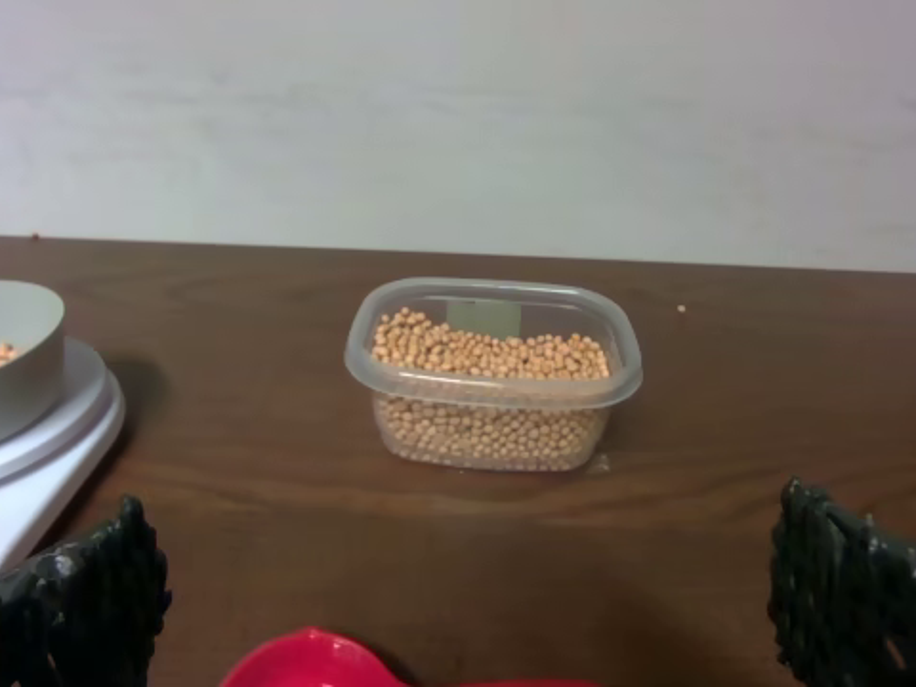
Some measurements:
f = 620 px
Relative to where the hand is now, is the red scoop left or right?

Should be left.

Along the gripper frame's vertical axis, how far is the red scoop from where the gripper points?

Around 12.8 centimetres down, I think.

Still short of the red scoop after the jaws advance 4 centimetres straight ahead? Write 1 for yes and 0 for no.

1

